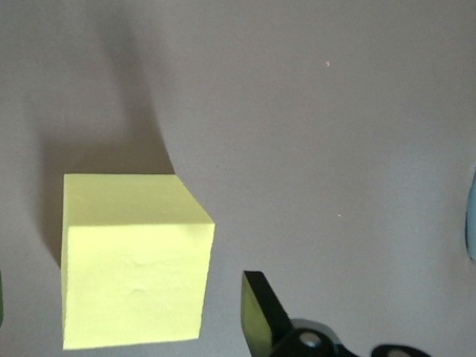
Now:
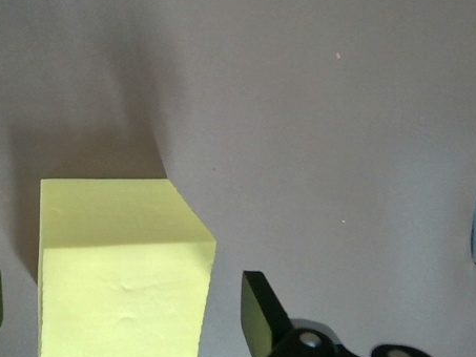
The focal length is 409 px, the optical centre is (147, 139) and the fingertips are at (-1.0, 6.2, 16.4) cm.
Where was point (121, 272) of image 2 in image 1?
[133, 249]
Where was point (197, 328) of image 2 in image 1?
[199, 300]
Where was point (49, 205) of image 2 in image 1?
[72, 193]
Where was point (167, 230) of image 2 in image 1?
[173, 214]
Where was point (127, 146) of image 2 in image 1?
[139, 145]
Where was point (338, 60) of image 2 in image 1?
[328, 68]
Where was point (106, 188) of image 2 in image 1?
[121, 181]
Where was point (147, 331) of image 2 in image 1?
[156, 301]
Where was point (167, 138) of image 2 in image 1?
[174, 138]
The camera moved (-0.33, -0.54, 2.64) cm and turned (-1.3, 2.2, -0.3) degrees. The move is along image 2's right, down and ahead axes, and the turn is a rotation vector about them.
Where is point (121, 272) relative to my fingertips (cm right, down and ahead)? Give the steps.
Same point in image 1: (133, 249)
Lens distortion: small
Without the rotation = (133, 249) rotated by (1.3, -2.2, 0.3) degrees = (117, 239)
Disparity in y = 239 - 272 = -33 px
Pixels from centre = 239 - 139 = 100 px
Depth = (focal length * move down - pixels from centre * move ahead) / disparity = (409 * (-0.54) - 100 * 2.64) / (-33) = (-220.86 - 264) / (-33) = -484.86 / (-33) = 14.7 cm
Right of the camera = (x - centre x) * depth / focal length = (121 - 147) * 14.7 / 409 = -0.9 cm
Down from the camera = (y - centre y) * depth / focal length = (272 - 139) * 14.7 / 409 = 4.8 cm
From the fingertips = (right, down, depth) - fingertips = (-0.9, 4.8, 14.7) - (-1.0, 6.2, 16.4) = (0.1, -1.4, -1.7) cm
If I closed now, would that point be between the fingertips? maybe
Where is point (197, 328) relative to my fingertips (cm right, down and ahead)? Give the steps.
Same point in image 1: (199, 300)
Lens distortion: small
Without the rotation = (199, 300) rotated by (1.3, -2.2, 0.3) degrees = (182, 289)
Disparity in y = 289 - 328 = -39 px
Pixels from centre = 289 - 139 = 150 px
Depth = (focal length * move down - pixels from centre * move ahead) / disparity = (409 * (-0.54) - 150 * 2.64) / (-39) = (-220.86 - 396) / (-39) = -616.86 / (-39) = 15.8 cm
Right of the camera = (x - centre x) * depth / focal length = (197 - 147) * 15.8 / 409 = 1.9 cm
Down from the camera = (y - centre y) * depth / focal length = (328 - 139) * 15.8 / 409 = 7.3 cm
From the fingertips = (right, down, depth) - fingertips = (1.9, 7.3, 15.8) - (-1.0, 6.2, 16.4) = (2.9, 1.1, -0.6) cm
If I closed now, would that point be between the fingertips? maybe
